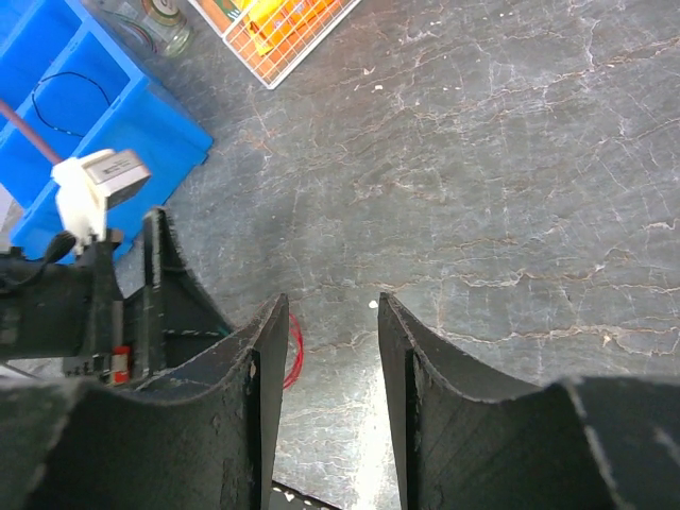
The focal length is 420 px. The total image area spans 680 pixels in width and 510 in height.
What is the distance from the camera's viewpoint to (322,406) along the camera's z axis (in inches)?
12.73

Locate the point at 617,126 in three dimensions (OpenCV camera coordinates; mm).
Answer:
(193, -89, 284)

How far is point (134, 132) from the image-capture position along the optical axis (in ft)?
1.299

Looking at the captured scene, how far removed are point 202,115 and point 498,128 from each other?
337 mm

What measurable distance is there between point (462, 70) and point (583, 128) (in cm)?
11.1

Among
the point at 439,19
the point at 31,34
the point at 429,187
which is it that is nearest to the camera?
the point at 429,187

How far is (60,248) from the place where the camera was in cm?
24.9

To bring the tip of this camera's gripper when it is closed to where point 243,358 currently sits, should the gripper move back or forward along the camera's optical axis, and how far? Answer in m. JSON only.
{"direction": "back", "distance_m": 0.059}

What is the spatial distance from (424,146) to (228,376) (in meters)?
0.304

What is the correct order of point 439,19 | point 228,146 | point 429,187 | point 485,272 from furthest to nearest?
1. point 228,146
2. point 439,19
3. point 429,187
4. point 485,272

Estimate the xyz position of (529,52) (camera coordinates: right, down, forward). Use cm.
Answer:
(15.3, -16.2, 32.8)

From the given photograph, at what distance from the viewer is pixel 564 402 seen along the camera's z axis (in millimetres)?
35

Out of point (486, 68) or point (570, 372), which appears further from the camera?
point (486, 68)

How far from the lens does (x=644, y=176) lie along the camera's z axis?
26.8 cm

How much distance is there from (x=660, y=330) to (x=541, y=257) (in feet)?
0.256

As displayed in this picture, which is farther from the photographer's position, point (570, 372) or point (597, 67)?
point (597, 67)

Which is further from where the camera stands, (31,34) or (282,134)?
(31,34)

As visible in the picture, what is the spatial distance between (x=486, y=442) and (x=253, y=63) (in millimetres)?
445

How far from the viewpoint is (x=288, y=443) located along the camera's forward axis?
327 mm

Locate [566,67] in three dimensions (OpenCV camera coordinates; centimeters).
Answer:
(17.3, -14.2, 31.1)

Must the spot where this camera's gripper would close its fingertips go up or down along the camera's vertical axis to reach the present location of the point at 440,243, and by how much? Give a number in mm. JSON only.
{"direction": "up", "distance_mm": 27}

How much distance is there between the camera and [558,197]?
288mm

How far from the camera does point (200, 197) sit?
451 millimetres

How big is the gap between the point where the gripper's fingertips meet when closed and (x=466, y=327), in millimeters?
173

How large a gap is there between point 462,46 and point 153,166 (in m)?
0.324

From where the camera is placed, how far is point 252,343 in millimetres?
99

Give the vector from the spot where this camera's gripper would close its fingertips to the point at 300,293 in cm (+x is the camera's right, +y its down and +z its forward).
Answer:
(-3.1, 1.5, 21.1)
